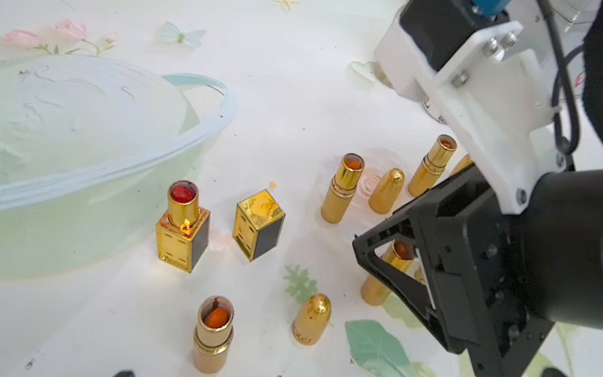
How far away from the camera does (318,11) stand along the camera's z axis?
498 millimetres

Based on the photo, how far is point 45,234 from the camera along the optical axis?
0.27m

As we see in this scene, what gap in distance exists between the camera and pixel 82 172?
0.30 meters

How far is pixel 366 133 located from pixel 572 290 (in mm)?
266

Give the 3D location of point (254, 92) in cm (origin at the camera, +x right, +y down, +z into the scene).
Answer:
(-4.3, -8.7, 38.7)

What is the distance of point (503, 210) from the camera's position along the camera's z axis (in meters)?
0.15

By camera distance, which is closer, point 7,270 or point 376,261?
point 376,261

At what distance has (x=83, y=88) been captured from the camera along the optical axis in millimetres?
346

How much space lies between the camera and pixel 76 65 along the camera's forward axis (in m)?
0.36

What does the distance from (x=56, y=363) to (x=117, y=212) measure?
0.09 metres

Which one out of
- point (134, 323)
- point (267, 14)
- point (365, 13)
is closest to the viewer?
point (134, 323)

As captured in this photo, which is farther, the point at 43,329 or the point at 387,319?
the point at 387,319

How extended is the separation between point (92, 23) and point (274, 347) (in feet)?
1.08

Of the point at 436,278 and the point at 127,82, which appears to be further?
the point at 127,82

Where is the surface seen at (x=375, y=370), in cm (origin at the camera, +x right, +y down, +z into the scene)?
(4.8, 10.6, 25.5)

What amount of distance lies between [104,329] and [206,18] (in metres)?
0.32

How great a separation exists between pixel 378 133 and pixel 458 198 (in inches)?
9.15

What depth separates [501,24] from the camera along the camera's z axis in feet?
0.49

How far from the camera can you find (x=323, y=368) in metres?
0.25

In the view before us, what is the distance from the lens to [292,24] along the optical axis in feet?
1.54

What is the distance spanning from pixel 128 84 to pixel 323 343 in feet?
0.85

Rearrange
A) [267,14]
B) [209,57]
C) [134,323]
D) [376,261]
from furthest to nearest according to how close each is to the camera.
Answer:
1. [267,14]
2. [209,57]
3. [134,323]
4. [376,261]

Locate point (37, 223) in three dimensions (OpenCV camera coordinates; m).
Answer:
(-0.163, 0.020, 0.273)
